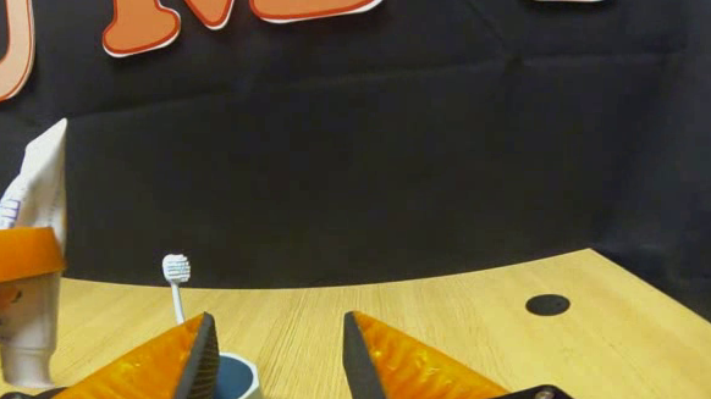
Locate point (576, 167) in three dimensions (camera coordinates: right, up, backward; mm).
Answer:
(292, 41, -469)

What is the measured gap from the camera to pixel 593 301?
0.402 meters

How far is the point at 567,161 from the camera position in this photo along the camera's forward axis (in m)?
0.466

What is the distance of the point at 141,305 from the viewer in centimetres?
49.9

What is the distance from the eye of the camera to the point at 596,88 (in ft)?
1.382

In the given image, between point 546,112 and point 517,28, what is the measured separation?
116 millimetres

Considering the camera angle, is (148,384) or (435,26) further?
(435,26)

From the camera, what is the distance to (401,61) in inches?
16.83

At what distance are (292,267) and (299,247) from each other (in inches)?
1.61

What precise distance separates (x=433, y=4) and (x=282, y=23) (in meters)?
0.173

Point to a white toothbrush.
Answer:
(177, 276)

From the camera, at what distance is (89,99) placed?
0.468 m

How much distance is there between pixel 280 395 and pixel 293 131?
33.3 cm

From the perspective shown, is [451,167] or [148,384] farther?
[451,167]

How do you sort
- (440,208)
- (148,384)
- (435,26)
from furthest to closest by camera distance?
(440,208), (435,26), (148,384)

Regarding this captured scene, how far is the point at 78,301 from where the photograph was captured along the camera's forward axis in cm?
50.1

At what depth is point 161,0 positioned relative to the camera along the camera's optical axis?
1.312 ft

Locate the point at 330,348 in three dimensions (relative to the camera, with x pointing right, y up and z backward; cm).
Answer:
(-1.9, -17.6, -39.6)

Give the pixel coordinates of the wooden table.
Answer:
(589,367)
